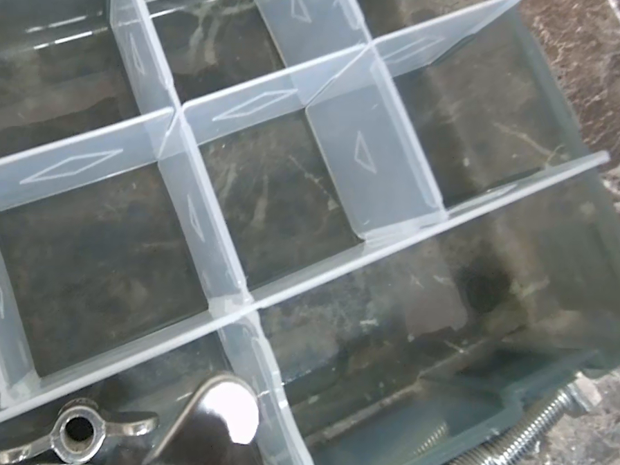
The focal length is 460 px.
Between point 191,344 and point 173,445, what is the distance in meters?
0.092

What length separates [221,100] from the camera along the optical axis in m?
0.153

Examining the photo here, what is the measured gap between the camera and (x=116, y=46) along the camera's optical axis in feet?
0.622

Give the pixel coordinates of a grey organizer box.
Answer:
(584, 254)

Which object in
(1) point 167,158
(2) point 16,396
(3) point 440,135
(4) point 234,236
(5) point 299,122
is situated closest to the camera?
(2) point 16,396

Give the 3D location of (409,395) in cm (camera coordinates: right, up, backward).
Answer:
(3.8, -6.4, -22.0)

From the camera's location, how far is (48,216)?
0.557 ft

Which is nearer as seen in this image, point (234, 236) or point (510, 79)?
point (234, 236)

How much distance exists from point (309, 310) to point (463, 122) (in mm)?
114

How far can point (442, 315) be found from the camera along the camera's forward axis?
0.236 meters

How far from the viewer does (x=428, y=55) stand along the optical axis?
23.2 cm

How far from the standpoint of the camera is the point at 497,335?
0.245 metres

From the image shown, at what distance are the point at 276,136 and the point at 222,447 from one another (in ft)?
0.468

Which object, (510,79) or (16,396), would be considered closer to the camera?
(16,396)

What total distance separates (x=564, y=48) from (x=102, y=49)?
9.59 inches

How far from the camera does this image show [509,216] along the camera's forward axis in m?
0.249

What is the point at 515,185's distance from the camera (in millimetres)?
202

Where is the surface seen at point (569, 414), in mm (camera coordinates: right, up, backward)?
(103, -71, -238)

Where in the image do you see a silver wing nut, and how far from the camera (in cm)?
[228,415], 10.2 cm
